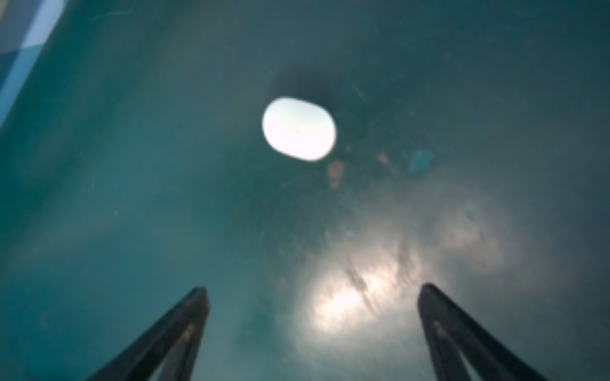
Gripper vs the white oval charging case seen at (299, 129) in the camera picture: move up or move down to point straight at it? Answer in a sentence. Going by the hand-eye camera, the hand must shift toward the white oval charging case seen at (299, 129) up.
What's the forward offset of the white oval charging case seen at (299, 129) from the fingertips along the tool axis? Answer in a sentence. Along where the gripper points, the separation between its tips and the white oval charging case seen at (299, 129) is 3.9in.
